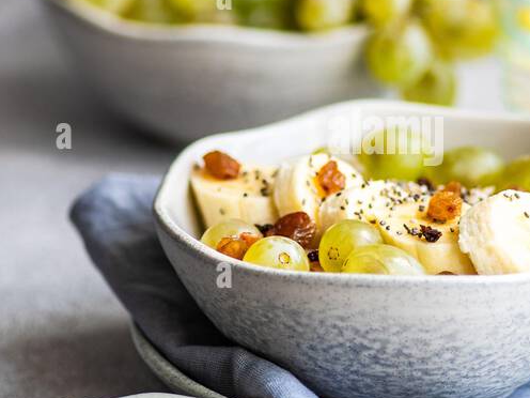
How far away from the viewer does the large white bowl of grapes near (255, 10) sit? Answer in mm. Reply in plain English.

I'd say 858 mm.

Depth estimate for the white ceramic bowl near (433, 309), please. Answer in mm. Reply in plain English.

Maybe 616 mm.

